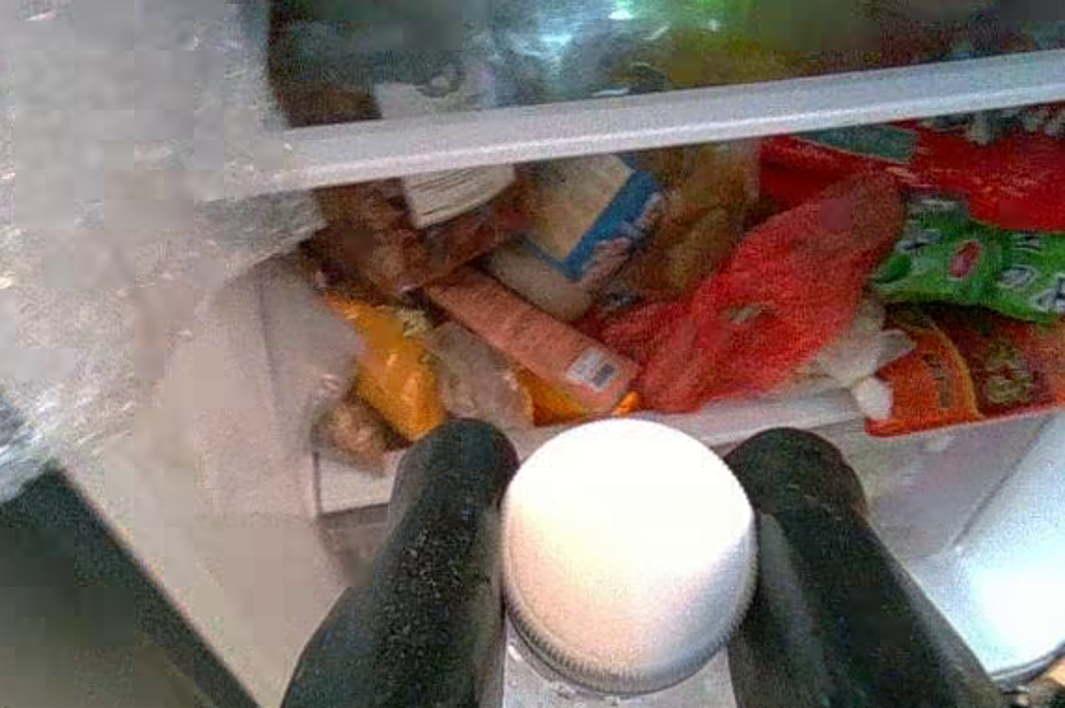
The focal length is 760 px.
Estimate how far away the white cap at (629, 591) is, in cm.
8.3
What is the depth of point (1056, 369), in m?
0.519
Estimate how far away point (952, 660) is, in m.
0.062
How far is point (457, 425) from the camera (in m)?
0.093
